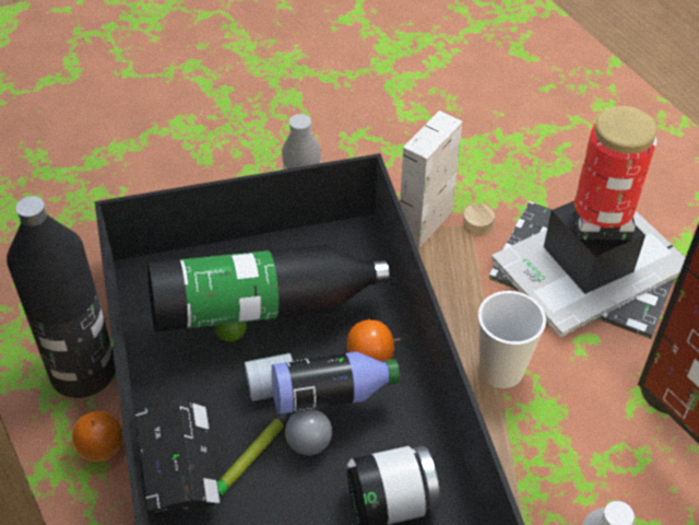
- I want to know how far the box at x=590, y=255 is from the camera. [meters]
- Around 1.40 metres
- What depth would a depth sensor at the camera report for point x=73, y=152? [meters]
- Around 1.66 metres
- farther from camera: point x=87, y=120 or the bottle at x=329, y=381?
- Point x=87, y=120
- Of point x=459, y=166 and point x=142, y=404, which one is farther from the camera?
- Point x=459, y=166
